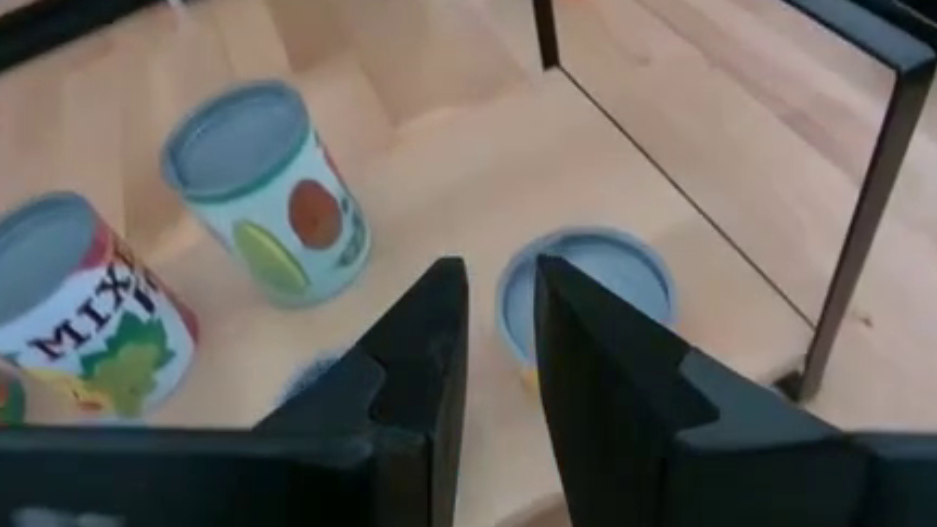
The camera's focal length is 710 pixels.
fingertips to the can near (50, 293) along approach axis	12.6 cm
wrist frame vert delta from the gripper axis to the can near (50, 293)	7.6 cm down
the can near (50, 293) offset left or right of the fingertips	14.9 cm left
